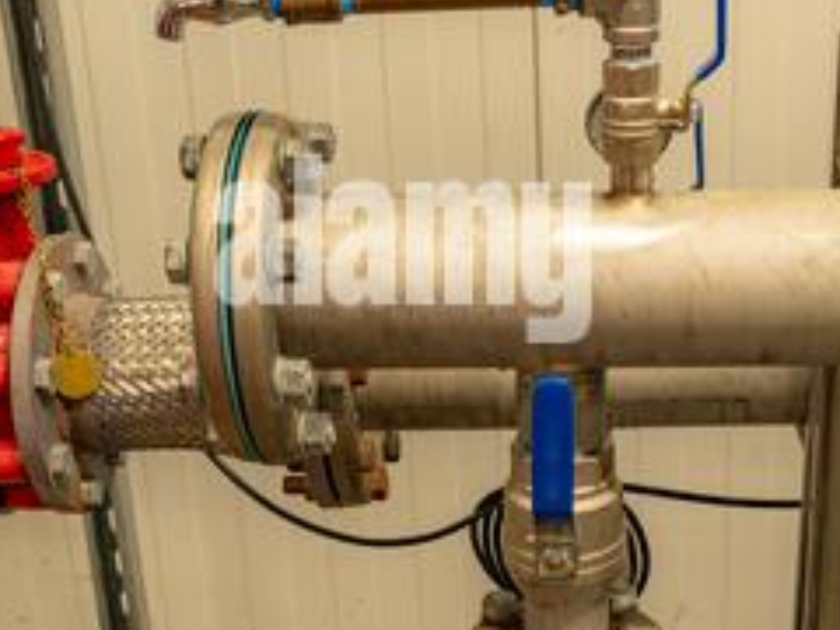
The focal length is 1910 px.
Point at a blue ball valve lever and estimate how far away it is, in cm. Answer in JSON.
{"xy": [554, 449], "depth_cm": 121.1}
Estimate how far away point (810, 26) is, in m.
1.708
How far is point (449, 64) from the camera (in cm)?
175.9
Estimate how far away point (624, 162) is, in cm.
124.7
